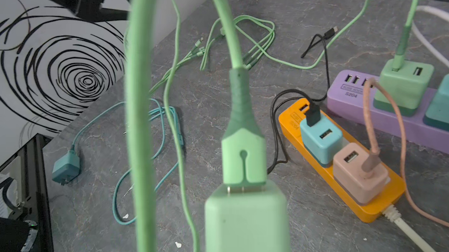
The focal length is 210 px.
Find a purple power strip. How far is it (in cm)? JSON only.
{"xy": [345, 97], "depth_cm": 26.7}
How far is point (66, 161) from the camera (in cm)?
42.0
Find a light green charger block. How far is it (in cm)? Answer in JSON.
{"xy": [247, 228], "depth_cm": 6.1}
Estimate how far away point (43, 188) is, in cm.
44.9
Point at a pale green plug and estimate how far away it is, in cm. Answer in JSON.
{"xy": [243, 140], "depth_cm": 6.8}
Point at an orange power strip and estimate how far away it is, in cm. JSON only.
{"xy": [291, 117], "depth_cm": 28.2}
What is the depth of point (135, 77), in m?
0.052
